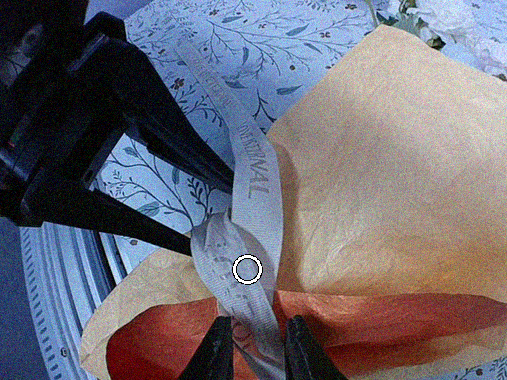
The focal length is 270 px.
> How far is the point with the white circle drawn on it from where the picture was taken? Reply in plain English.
Roughly 10.0 cm.
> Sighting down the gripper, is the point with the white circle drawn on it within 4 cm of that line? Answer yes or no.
yes
